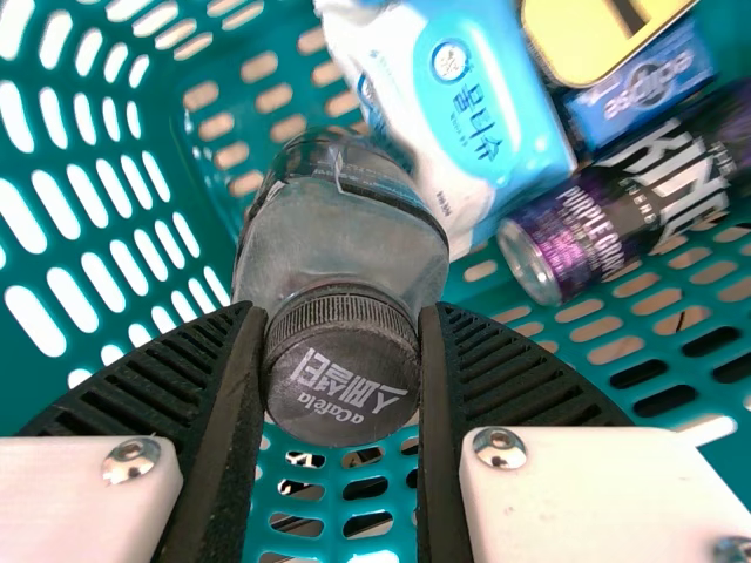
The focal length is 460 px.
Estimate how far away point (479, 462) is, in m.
0.065
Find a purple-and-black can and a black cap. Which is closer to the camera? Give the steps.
Purple-and-black can: at (663, 182), depth ≈ 22.1 cm
Black cap: at (340, 380), depth ≈ 10.9 cm
Depths: 10.9 < 22.1
Closer: black cap
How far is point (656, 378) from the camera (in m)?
0.191
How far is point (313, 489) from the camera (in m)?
0.211
